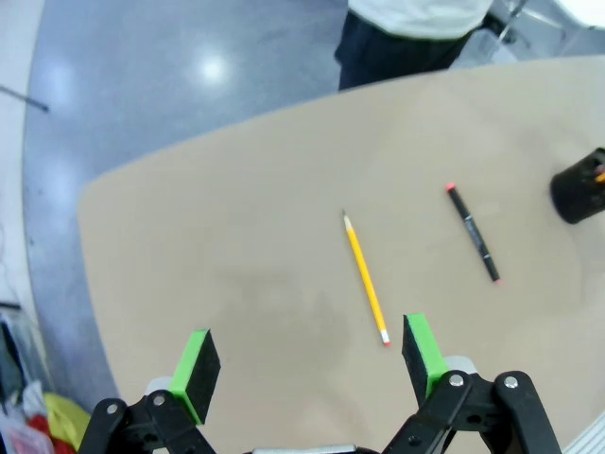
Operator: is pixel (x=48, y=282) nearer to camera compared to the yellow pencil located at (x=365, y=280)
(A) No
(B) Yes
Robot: A
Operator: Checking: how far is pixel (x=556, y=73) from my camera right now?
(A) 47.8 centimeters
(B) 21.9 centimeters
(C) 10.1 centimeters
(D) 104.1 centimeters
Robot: A
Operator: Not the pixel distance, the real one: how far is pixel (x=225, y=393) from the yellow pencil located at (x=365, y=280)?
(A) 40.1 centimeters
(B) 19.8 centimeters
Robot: B
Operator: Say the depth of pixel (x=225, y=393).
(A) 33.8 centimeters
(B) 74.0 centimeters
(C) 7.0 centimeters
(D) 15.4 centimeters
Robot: A
